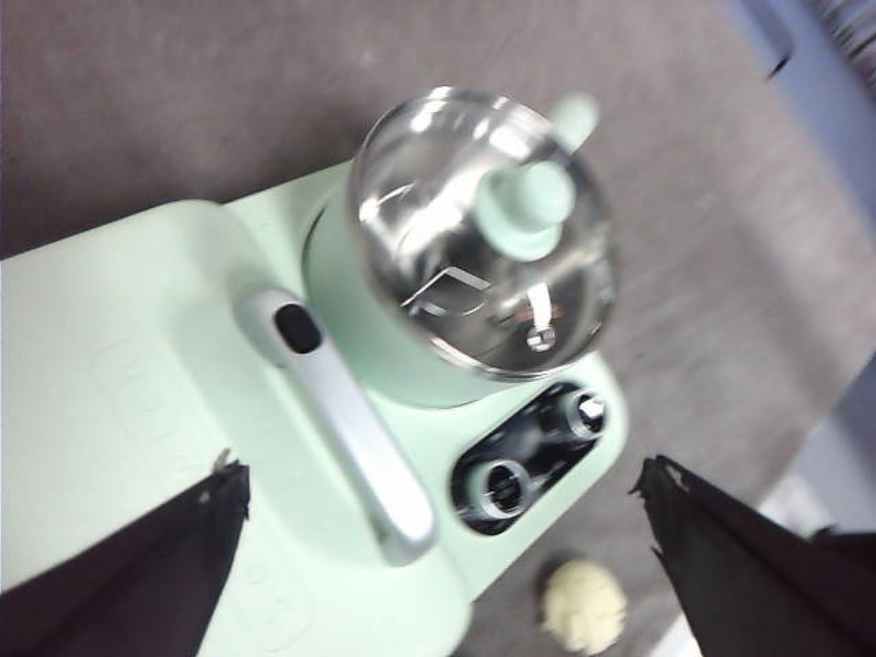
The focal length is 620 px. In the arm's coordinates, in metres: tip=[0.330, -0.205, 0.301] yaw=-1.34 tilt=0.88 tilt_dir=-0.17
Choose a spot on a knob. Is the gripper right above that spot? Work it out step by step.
Knob: pixel (500, 485)
Going straight down, the gripper lands at: (275, 555)
Gap right in the picture: about 0.124 m
Gap up in the picture: about 0.042 m
Picture right, in the arm's axes = (cos(yaw), sin(yaw)) = (cos(-1.34), sin(-1.34)) = (0.229, -0.973)
Picture up, in the arm's axes = (-sin(yaw), cos(yaw)) = (0.973, 0.229)
Move = gap right * picture right + gap up * picture up = 0.124 * (0.229, -0.973) + 0.042 * (0.973, 0.229) = (0.069, -0.111) m
New position = tip + move = (0.330, -0.205) + (0.069, -0.111) = (0.399, -0.316) m
Distance to move = sqrt(0.069^2 + (-0.111)^2) = 0.131 m
Lined up (within 0.02 m)? 0.131 >= 0.02, so no
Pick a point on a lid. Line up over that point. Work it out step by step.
Lid: pixel (479, 218)
Going straight down, the gripper lands at: (275, 555)
Gap right in the picture: about 0.063 m
Gap up in the picture: about 0.143 m
Picture right, in the arm's axes = (cos(yaw), sin(yaw)) = (cos(-1.34), sin(-1.34)) = (0.229, -0.973)
Picture up, in the arm's axes = (-sin(yaw), cos(yaw)) = (0.973, 0.229)
Move = gap right * picture right + gap up * picture up = 0.063 * (0.229, -0.973) + 0.143 * (0.973, 0.229) = (0.154, -0.029) m
New position = tip + move = (0.330, -0.205) + (0.154, -0.029) = (0.484, -0.234) m
Distance to move = sqrt(0.154^2 + (-0.029)^2) = 0.157 m
Already lined up (within 0.02 m)? 0.157 >= 0.02, so no
